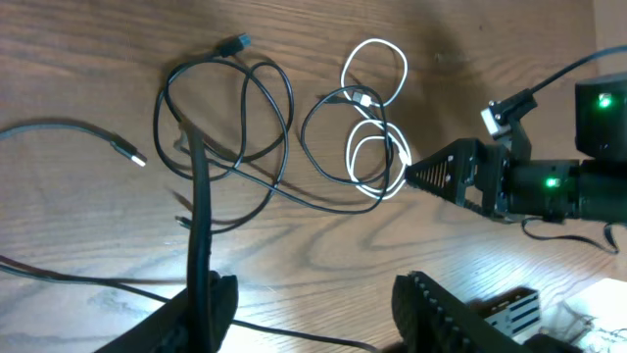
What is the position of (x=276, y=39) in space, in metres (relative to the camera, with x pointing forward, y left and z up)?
(0.387, 0.048, 0.167)

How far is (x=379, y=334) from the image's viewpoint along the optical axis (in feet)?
1.470

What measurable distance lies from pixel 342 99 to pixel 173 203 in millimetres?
245

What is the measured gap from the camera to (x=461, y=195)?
1.006 ft

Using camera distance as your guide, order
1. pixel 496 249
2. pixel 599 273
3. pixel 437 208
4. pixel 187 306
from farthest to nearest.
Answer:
pixel 599 273
pixel 496 249
pixel 437 208
pixel 187 306

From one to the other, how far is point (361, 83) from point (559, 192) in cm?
26.4

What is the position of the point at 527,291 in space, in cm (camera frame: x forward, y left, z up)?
(59.5, -40.0, -21.7)

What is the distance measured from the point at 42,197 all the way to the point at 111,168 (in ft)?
0.194

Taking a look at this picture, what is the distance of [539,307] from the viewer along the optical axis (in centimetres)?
58.9

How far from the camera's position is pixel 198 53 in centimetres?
34.6

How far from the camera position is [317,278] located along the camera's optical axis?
1.331 feet

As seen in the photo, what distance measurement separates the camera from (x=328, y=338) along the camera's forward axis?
412mm

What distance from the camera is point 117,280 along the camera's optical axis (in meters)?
0.308

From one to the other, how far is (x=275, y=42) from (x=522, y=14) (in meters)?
0.532

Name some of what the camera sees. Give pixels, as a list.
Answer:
- black cables (198,207)

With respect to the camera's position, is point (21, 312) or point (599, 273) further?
point (599, 273)

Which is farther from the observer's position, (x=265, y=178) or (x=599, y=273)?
(x=599, y=273)

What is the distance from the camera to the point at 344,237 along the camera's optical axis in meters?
0.425
